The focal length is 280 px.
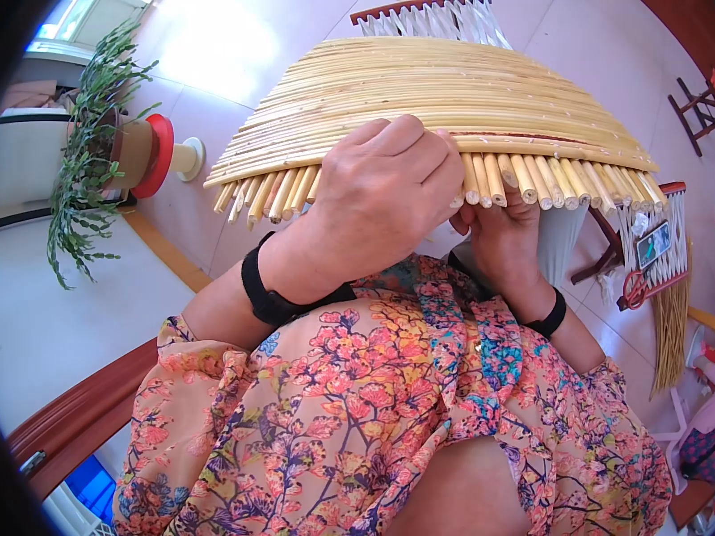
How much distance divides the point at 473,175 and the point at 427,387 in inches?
5.48

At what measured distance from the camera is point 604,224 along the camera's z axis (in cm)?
51.2

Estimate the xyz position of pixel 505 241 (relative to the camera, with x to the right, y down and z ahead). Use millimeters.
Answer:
(112, -20, 186)

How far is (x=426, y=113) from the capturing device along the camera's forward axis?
0.632 feet

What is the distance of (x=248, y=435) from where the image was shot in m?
0.128

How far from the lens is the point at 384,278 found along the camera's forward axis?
31.1 cm

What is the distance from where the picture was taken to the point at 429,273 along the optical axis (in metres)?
0.306

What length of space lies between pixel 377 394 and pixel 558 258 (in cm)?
28.8

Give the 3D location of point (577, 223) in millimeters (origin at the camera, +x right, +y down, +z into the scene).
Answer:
(276, -56, 261)

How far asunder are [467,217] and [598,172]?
0.383 feet

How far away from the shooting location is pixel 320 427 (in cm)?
13.1

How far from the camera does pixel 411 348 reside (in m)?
0.173

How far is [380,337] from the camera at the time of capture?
0.582 ft

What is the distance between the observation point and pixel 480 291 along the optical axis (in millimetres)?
316

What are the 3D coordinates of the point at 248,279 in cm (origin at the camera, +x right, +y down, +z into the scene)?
(-8.8, 0.9, 20.9)

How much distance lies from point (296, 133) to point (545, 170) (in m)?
0.217

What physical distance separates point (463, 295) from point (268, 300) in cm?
21.5
